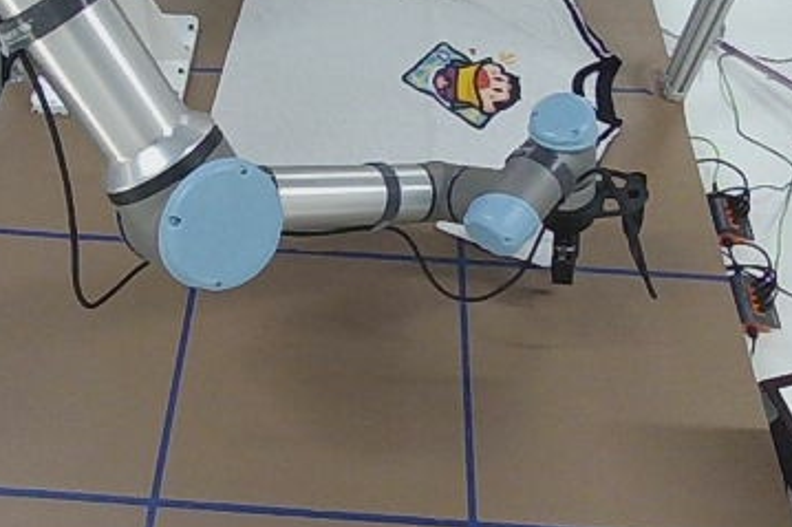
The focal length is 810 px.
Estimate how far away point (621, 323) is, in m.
1.175
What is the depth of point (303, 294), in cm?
120.1
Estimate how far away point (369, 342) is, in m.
1.154
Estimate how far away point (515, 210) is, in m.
0.910
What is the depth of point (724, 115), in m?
1.565
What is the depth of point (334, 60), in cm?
149.7
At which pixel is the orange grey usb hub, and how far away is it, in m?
(731, 214), 1.379 m
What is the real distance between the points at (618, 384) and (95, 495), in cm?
71.2
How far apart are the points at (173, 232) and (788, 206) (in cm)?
122.5
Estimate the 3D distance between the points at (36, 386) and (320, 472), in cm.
40.8
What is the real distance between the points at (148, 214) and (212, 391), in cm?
47.3
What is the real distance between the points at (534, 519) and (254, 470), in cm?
35.6
